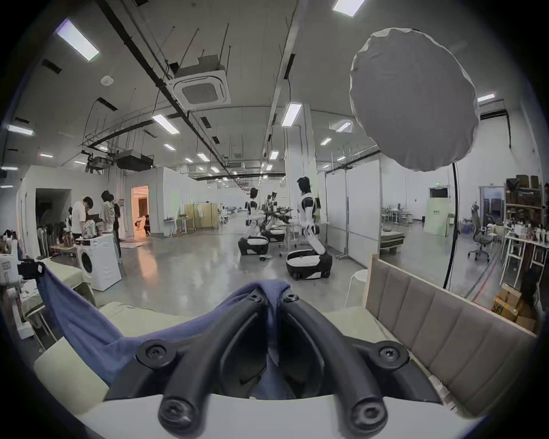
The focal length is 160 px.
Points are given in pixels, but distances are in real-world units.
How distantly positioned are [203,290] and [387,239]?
3717 mm

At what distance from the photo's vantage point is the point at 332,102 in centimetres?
500.8

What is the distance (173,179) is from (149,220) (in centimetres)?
221.1

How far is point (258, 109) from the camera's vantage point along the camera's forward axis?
562.6 cm

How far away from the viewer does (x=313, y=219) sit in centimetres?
234.3

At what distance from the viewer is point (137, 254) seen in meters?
3.53

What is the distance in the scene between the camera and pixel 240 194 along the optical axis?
765.6cm

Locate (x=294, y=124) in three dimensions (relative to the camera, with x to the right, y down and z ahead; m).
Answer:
(0.791, -3.702, 5.582)

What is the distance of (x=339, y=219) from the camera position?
3.40m

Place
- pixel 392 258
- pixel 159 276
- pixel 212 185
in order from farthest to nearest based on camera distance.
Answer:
pixel 212 185 → pixel 392 258 → pixel 159 276

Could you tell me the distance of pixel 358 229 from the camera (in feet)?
8.90

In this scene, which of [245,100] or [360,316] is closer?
[360,316]

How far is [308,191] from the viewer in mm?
2428

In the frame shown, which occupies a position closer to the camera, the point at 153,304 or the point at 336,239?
the point at 153,304

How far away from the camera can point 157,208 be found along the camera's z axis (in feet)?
19.17

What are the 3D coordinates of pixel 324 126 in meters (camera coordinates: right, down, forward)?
(2.421, -4.565, 6.867)

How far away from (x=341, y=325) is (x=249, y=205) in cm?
320.4

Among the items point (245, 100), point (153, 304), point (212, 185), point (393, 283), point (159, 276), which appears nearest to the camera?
point (393, 283)

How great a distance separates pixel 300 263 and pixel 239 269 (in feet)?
4.06

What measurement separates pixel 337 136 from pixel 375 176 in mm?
7014

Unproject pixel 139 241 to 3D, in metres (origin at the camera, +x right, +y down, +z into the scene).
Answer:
(-5.408, 0.882, 4.976)

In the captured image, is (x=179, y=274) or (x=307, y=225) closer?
(x=307, y=225)

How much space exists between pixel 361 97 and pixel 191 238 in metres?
6.44
